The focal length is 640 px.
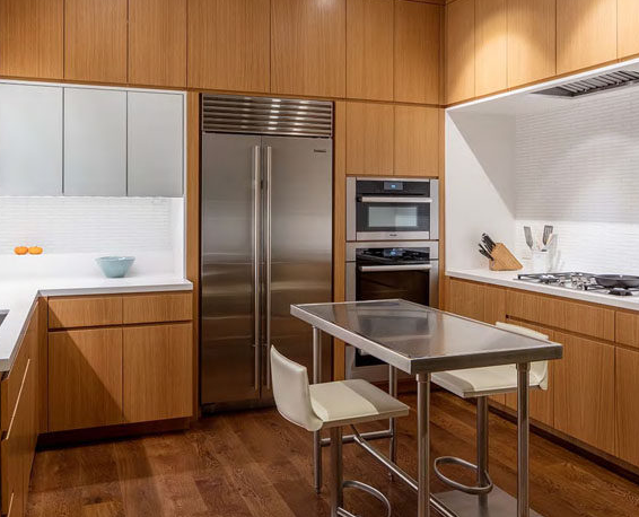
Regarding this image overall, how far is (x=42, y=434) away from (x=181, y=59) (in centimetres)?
240

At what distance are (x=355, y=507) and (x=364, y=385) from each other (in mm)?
631

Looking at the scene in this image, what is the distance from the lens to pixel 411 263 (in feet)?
15.1

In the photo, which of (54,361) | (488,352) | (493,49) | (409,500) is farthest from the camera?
(493,49)

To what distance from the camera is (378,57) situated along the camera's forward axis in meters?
4.54

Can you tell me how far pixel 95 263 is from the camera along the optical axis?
4.19 metres

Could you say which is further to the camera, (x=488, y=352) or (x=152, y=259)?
(x=152, y=259)

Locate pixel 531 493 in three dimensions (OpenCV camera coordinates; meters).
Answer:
(1.00, 1.11, 3.04)

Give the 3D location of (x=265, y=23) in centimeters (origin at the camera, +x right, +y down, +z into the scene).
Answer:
(-35, -154, 422)

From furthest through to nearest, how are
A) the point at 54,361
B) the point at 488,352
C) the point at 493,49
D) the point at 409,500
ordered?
the point at 493,49 > the point at 54,361 > the point at 409,500 > the point at 488,352

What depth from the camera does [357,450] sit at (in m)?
3.53

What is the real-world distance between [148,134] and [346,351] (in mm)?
1973

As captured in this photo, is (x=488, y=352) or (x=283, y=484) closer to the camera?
(x=488, y=352)

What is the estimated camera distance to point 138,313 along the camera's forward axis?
370cm

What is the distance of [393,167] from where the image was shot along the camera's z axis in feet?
15.1

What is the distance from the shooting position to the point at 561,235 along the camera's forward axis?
14.7 feet

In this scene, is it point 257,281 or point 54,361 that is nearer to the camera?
point 54,361

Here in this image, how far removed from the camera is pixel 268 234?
166 inches

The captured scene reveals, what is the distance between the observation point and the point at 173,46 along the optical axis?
400cm

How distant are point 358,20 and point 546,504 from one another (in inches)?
128

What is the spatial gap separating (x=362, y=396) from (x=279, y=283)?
189 cm

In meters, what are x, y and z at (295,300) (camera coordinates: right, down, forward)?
(-0.17, 0.29, 4.33)

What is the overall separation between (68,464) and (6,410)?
1.57 metres
